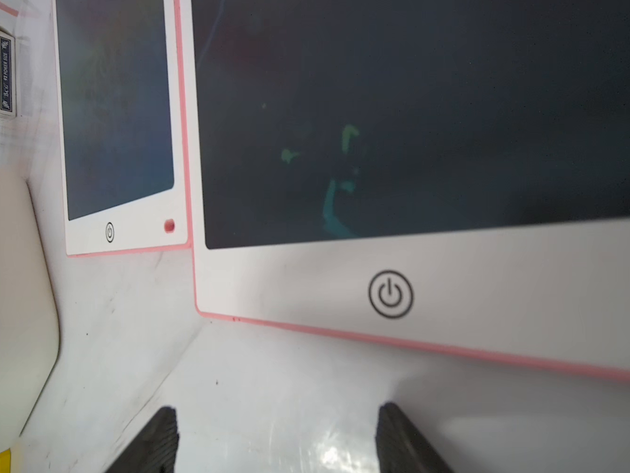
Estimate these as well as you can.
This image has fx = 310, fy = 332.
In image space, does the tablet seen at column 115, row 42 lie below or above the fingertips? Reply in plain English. In the frame, the tablet seen at column 115, row 42 is above the fingertips.
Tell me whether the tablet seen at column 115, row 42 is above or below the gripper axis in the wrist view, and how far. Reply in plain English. About 109 mm up.
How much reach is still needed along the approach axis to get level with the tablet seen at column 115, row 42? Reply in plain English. Roughly 167 mm.
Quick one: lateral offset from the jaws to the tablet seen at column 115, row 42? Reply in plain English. Should be 102 mm to the left.
